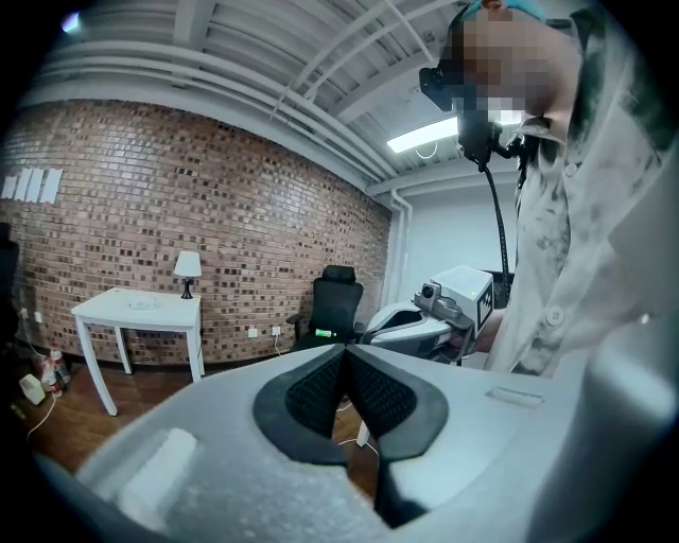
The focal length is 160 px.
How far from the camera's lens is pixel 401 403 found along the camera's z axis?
0.198 ft

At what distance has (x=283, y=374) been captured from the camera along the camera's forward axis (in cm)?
6.8

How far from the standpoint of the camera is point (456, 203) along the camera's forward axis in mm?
1963

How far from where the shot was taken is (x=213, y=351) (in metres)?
1.165

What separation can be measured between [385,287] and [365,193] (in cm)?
165.5

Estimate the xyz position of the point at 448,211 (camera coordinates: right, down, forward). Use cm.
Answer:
(159.3, -86.0, 204.3)

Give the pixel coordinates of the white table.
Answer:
(133, 308)

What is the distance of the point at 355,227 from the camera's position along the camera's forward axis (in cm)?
225.8

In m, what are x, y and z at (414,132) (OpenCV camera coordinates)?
(0.612, -1.148, 1.021)

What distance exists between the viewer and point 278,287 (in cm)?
158.0

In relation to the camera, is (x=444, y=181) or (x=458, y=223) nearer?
(x=444, y=181)

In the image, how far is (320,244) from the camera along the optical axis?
1.885 meters

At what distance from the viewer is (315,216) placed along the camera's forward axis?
1.793 metres

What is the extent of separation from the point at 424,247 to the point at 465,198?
0.961 m

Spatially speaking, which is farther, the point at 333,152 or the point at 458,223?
the point at 458,223

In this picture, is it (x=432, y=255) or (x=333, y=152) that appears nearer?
(x=333, y=152)

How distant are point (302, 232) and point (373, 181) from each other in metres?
1.512

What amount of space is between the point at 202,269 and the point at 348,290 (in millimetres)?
1328
